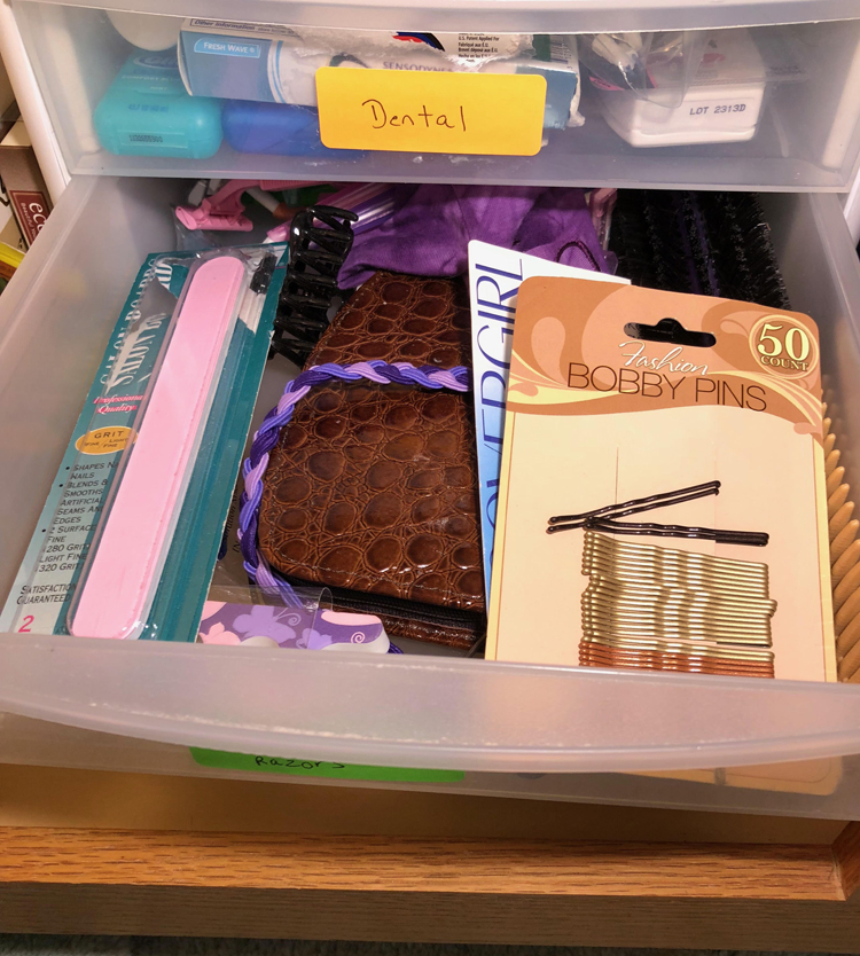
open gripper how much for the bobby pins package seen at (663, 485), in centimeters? That'd be about 10.2 cm.
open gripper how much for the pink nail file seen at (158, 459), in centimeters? That'd be about 1.8 cm.
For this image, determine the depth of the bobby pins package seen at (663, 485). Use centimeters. It's roughly 39.4 cm from the lens.
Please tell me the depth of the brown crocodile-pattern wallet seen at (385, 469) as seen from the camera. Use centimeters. It's roughly 42.5 cm from the lens.
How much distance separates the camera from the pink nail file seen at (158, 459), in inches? Estimated at 16.2 in.
